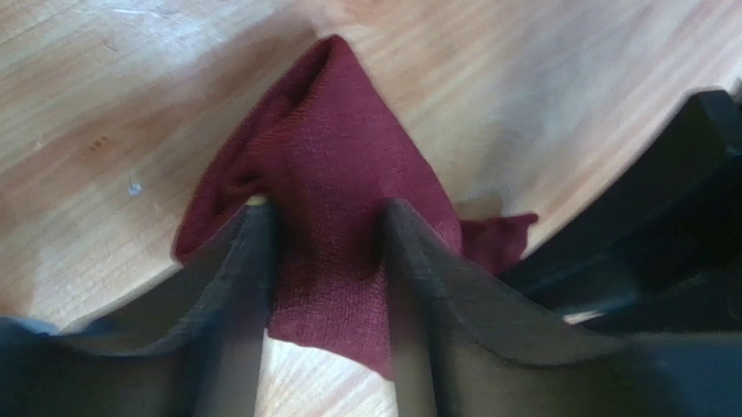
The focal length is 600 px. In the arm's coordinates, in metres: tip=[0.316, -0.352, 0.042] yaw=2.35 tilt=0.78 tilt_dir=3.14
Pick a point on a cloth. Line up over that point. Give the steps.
Cloth: at (321, 153)
Where the gripper would land: (329, 213)
Gap right in the picture ≈ -0.002 m
Gap up in the picture ≈ 0.016 m
Picture right, in the arm's axes = (cos(yaw), sin(yaw)) = (cos(2.35), sin(2.35)) = (-0.703, 0.711)
Picture up, in the arm's axes = (-sin(yaw), cos(yaw)) = (-0.711, -0.703)
Move = gap right × picture right + gap up × picture up = -0.002 × (-0.703, 0.711) + 0.016 × (-0.711, -0.703) = (-0.010, -0.013) m
New position = tip + move = (0.316, -0.352) + (-0.010, -0.013) = (0.306, -0.365) m
Length of the move = √((-0.010)² + (-0.013)²) = 0.016 m
Lined up before the move (within 0.02 m)? 0.016 < 0.02, so yes
